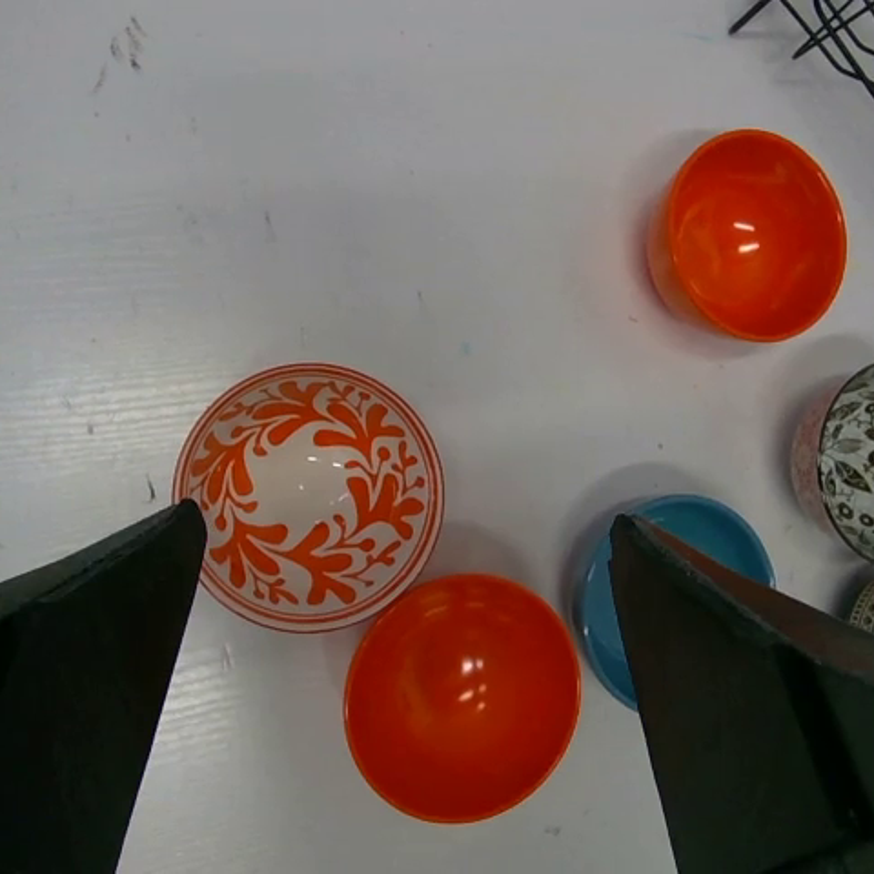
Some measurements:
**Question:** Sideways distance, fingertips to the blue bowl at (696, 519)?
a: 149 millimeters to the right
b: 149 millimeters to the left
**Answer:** a

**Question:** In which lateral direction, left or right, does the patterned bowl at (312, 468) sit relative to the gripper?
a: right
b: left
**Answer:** b

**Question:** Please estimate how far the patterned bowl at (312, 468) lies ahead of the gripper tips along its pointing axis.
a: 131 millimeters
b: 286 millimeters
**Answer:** a

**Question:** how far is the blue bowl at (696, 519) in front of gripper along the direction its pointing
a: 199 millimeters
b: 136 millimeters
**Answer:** b

